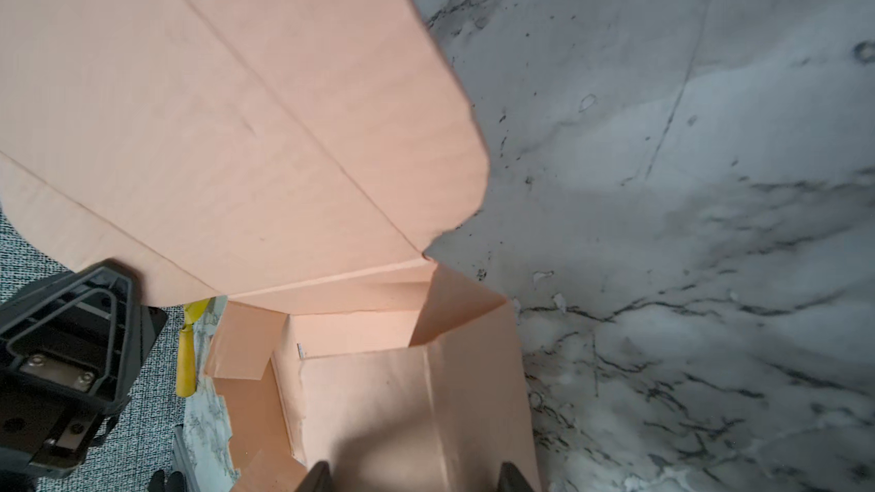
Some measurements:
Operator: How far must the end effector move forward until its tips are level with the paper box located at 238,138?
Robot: 1.5 centimetres
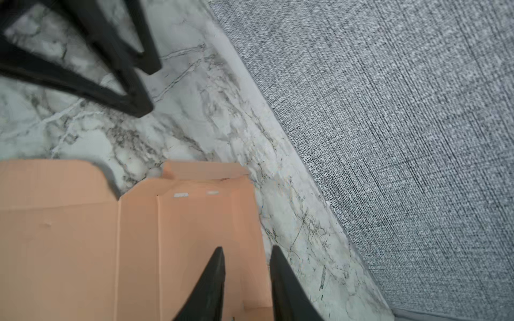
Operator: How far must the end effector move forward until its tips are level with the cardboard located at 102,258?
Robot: 4.5 centimetres
